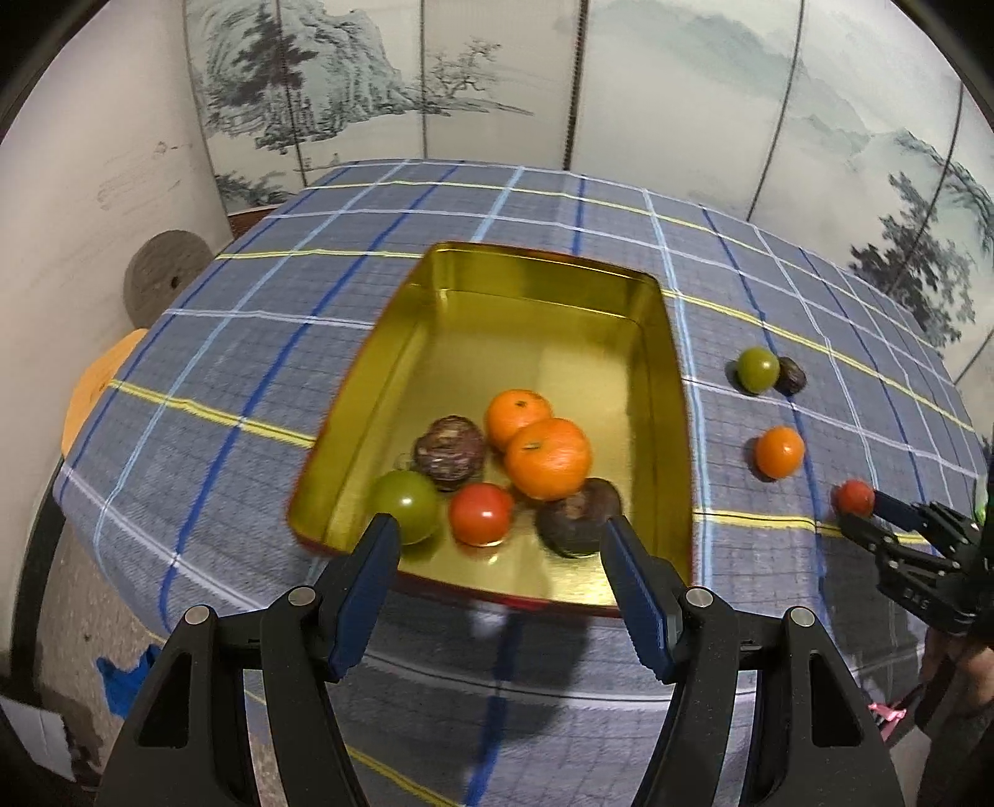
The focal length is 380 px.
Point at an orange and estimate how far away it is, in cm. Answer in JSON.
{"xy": [547, 460], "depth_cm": 16.8}
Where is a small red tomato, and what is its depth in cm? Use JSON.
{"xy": [481, 508], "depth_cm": 17.2}
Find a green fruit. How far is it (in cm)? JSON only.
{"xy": [405, 494], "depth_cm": 16.8}
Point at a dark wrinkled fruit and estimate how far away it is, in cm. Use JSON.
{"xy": [450, 452], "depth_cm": 19.2}
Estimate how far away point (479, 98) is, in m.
0.745
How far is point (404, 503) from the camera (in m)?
0.167
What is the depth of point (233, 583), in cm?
16.3
